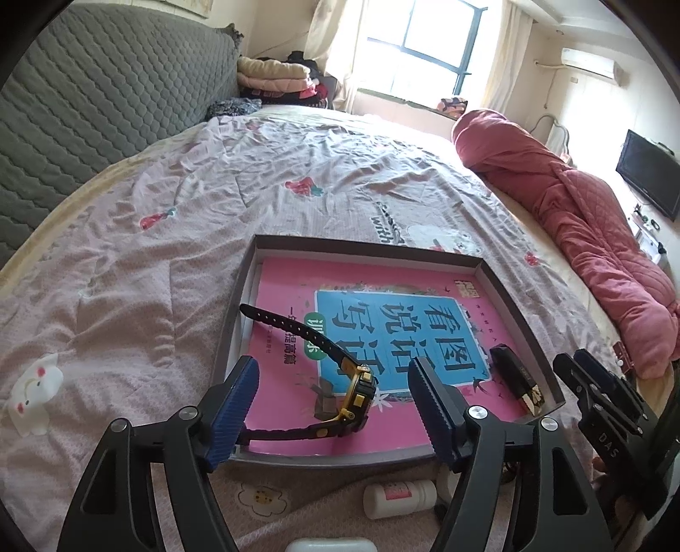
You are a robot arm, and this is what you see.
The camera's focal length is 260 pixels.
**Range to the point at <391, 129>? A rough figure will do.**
Looks like 120 cm.

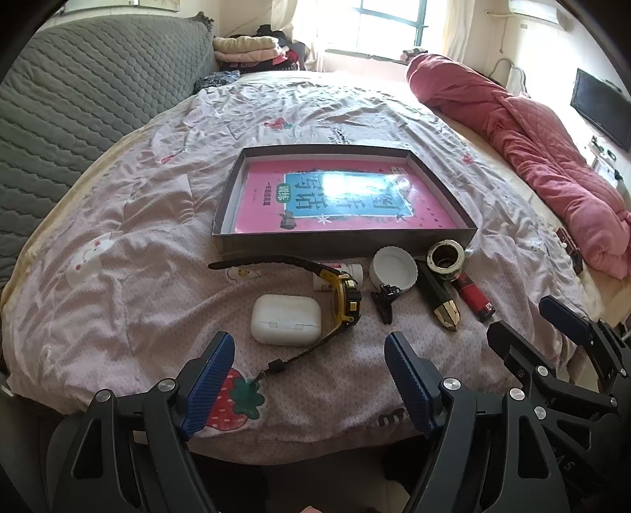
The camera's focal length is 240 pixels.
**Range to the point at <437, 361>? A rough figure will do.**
Looks like 19 cm.

